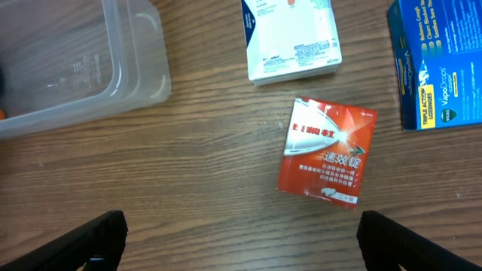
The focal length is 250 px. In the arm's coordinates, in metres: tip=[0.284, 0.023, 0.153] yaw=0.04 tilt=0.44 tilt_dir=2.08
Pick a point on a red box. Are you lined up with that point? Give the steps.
Red box: at (332, 127)
Where the gripper would land: (272, 161)
Error right in the picture ≈ 0.053 m
Error up in the picture ≈ 0.036 m
Picture right, in the arm's axes = (cos(yaw), sin(yaw)) = (cos(0.04), sin(0.04)) = (0.999, 0.040)
Picture up, in the arm's axes = (-sin(yaw), cos(yaw)) = (-0.040, 0.999)
Move = error right × picture right + error up × picture up = 0.053 × (0.999, 0.040) + 0.036 × (-0.040, 0.999) = (0.052, 0.038) m
Target = tip + move = (0.284, 0.023) + (0.052, 0.038) = (0.336, 0.061) m
Length of the move = √(0.052² + 0.038²) = 0.064 m
Lined up (within 0.02 m)? 0.064 ≥ 0.02, so no
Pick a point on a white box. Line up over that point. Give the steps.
White box: at (294, 51)
Where the gripper would land: (272, 161)
Error right in the picture ≈ 0.020 m
Error up in the picture ≈ 0.101 m
Picture right, in the arm's axes = (cos(yaw), sin(yaw)) = (cos(0.04), sin(0.04)) = (0.999, 0.040)
Picture up, in the arm's axes = (-sin(yaw), cos(yaw)) = (-0.040, 0.999)
Move = error right × picture right + error up × picture up = 0.020 × (0.999, 0.040) + 0.101 × (-0.040, 0.999) = (0.016, 0.102) m
Target = tip + move = (0.284, 0.023) + (0.016, 0.102) = (0.300, 0.125) m
Length of the move = √(0.016² + 0.102²) = 0.103 m
Lined up before the move (within 0.02 m)? 0.103 ≥ 0.02, so no
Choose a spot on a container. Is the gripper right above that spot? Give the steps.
Container: at (84, 68)
Where the gripper would land: (272, 161)
Error right in the picture ≈ -0.237 m
Error up in the picture ≈ 0.109 m
Picture right, in the arm's axes = (cos(yaw), sin(yaw)) = (cos(0.04), sin(0.04)) = (0.999, 0.040)
Picture up, in the arm's axes = (-sin(yaw), cos(yaw)) = (-0.040, 0.999)
Move = error right × picture right + error up × picture up = -0.237 × (0.999, 0.040) + 0.109 × (-0.040, 0.999) = (-0.241, 0.099) m
Target = tip + move = (0.284, 0.023) + (-0.241, 0.099) = (0.043, 0.122) m
Length of the move = √((-0.241)² + 0.099²) = 0.261 m
Lined up (within 0.02 m)? 0.261 ≥ 0.02, so no
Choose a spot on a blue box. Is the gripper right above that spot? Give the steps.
Blue box: at (435, 25)
Where the gripper would land: (272, 161)
Error right in the picture ≈ 0.129 m
Error up in the picture ≈ 0.116 m
Picture right, in the arm's axes = (cos(yaw), sin(yaw)) = (cos(0.04), sin(0.04)) = (0.999, 0.040)
Picture up, in the arm's axes = (-sin(yaw), cos(yaw)) = (-0.040, 0.999)
Move = error right × picture right + error up × picture up = 0.129 × (0.999, 0.040) + 0.116 × (-0.040, 0.999) = (0.124, 0.121) m
Target = tip + move = (0.284, 0.023) + (0.124, 0.121) = (0.408, 0.144) m
Length of the move = √(0.124² + 0.121²) = 0.173 m
Lined up (within 0.02 m)? 0.173 ≥ 0.02, so no
